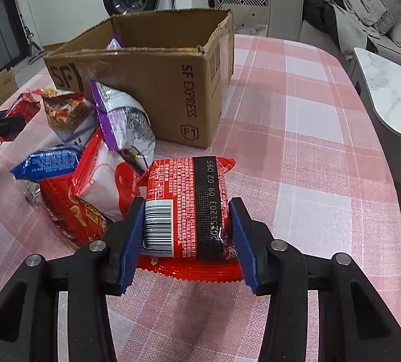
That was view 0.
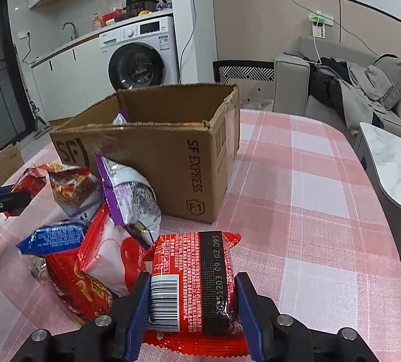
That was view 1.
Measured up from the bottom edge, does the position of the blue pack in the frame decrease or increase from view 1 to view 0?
increase
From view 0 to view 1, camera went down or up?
up
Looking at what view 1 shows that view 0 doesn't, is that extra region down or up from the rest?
up
